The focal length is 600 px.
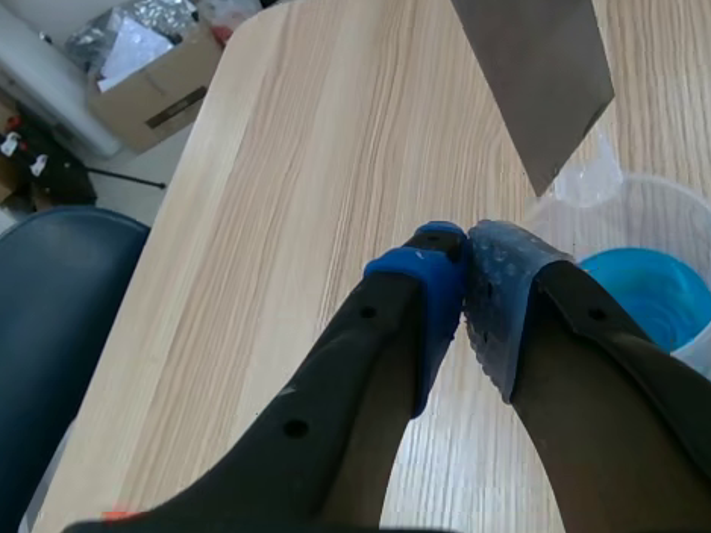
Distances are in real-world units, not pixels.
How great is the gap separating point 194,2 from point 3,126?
2.608 ft

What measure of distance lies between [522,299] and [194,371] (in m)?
0.368

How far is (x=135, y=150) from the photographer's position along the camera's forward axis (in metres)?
2.137

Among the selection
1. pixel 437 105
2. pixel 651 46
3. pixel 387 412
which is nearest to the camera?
pixel 387 412

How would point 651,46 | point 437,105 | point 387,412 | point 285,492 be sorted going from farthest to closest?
1. point 437,105
2. point 651,46
3. point 387,412
4. point 285,492

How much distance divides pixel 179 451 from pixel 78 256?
218 millimetres

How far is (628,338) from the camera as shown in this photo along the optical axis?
85 millimetres

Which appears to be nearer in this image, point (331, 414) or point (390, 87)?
point (331, 414)

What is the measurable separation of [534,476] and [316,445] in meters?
0.251

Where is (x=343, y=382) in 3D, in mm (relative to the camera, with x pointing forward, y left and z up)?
(80, 1, -15)

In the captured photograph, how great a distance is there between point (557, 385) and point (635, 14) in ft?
1.340

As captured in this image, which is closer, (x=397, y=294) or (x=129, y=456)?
(x=397, y=294)

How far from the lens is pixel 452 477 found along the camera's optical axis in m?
0.309

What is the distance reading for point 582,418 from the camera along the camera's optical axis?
9.0cm

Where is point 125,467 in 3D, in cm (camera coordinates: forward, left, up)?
(42.3, 15.7, -13.7)

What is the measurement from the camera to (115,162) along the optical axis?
7.169 ft

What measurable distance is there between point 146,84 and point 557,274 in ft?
6.888

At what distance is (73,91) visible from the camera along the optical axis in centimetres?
209.0

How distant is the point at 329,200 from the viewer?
1.521ft

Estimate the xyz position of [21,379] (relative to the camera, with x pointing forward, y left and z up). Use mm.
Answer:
(513, 273, -93)

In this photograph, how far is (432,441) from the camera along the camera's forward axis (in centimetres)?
32.4

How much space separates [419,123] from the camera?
46.0 cm

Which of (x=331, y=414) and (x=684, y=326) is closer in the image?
(x=331, y=414)
